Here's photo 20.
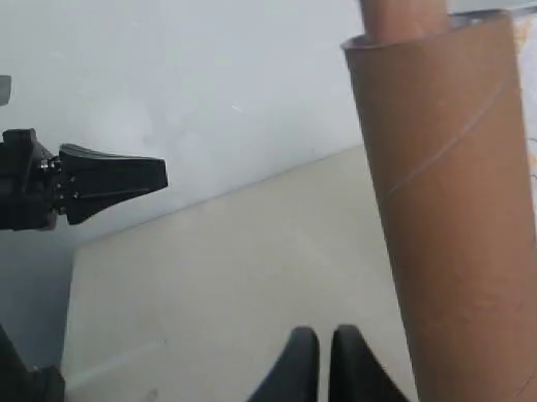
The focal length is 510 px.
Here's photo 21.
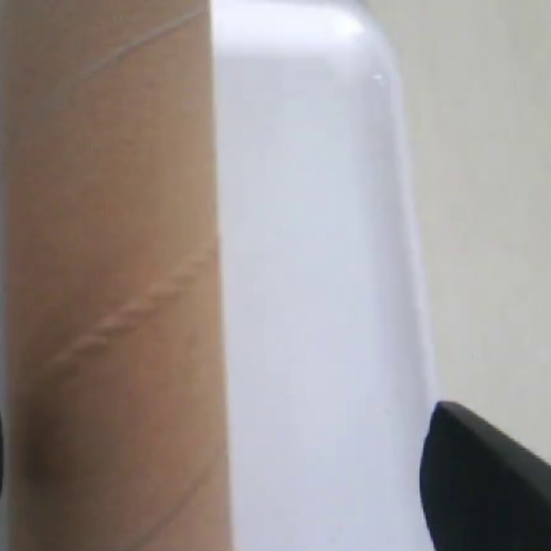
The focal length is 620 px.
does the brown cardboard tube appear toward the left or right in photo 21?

left

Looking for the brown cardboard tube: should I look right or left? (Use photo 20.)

right

